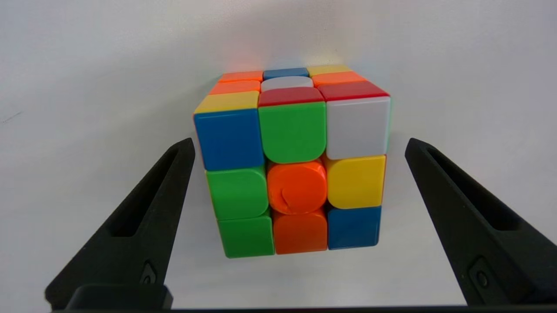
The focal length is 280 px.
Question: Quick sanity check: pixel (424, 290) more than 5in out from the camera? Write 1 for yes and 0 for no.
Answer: 1

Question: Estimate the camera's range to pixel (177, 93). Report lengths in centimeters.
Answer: 13.1

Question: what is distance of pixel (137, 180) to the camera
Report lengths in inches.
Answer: 5.9

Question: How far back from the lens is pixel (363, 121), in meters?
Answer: 0.080

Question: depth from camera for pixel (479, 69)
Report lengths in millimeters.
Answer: 132

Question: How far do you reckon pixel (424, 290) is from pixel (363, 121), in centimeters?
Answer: 17.8

